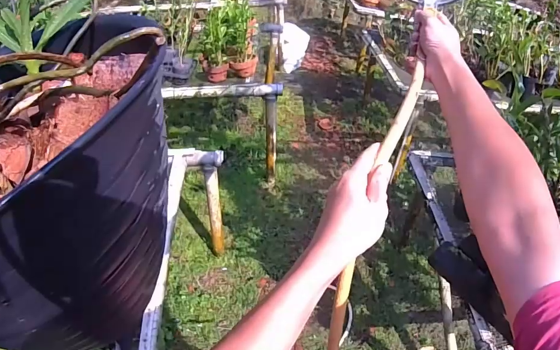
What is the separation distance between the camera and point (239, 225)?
1.899 m

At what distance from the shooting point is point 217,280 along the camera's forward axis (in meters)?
1.680

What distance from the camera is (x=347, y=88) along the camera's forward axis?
2.806 metres

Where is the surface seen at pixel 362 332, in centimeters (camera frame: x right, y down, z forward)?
(34.8, 69.5, 149.4)

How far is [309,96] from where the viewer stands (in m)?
2.705

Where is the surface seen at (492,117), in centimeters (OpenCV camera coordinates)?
(24.4, -6.7, 37.3)

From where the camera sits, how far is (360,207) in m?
0.372

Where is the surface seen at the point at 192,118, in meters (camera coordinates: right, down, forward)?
(-0.602, -0.382, 2.469)

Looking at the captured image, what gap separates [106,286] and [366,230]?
0.254 meters

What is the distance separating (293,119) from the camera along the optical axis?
252.6 cm

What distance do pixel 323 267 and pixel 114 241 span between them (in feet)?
0.648

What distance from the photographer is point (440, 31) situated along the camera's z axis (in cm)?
46.0

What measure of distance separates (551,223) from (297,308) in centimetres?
25.9

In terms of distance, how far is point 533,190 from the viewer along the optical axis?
0.986 feet

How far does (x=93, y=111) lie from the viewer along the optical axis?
0.505 feet
